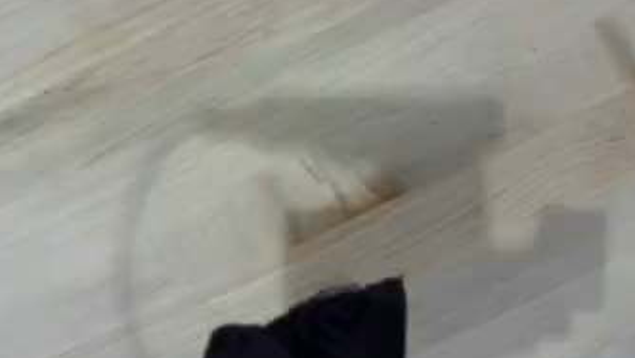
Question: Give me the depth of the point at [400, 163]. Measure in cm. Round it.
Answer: Depth: 42 cm.

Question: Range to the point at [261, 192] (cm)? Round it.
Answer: 42 cm from the camera.

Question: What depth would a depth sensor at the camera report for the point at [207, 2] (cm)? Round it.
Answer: 42 cm from the camera.

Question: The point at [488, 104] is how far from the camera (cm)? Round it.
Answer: Approximately 41 cm.

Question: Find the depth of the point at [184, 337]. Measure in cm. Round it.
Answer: That's 42 cm.

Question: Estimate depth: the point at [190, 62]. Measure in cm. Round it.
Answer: Roughly 42 cm.

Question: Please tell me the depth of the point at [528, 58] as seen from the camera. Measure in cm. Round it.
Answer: About 41 cm from the camera.

